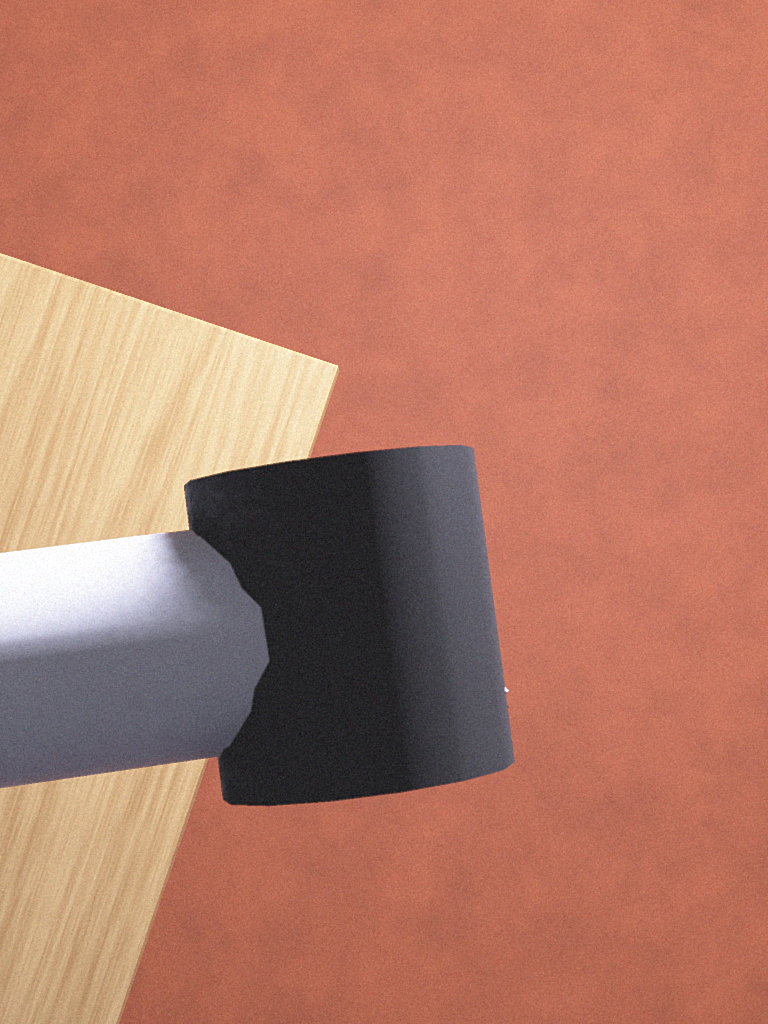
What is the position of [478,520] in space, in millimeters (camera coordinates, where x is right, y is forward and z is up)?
(23, 443, -2)

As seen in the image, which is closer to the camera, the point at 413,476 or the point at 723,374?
the point at 413,476

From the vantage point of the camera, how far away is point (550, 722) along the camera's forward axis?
6.357 feet

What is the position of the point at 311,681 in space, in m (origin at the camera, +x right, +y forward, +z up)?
(-0.016, 0.413, -0.038)

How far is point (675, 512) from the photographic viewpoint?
6.387ft

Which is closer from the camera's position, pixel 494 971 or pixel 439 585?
pixel 439 585

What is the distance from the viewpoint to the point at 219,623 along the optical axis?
0.42 metres

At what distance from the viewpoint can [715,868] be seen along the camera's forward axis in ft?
6.33

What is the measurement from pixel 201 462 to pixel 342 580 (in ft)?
2.05

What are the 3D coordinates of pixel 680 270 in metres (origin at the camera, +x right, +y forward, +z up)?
(0.318, 1.958, 0.259)

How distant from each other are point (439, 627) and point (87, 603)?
8.1 cm

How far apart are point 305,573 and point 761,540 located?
158.8 cm

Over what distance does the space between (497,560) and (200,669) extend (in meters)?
1.54

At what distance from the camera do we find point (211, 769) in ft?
6.35

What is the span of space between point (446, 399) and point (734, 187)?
0.39 m

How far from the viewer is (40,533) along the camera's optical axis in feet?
3.38

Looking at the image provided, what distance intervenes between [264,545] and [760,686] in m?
1.59

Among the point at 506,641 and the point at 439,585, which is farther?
the point at 506,641

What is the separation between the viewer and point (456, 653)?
0.42 meters

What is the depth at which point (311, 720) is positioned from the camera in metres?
0.41

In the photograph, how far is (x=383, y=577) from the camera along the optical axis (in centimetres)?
41.4
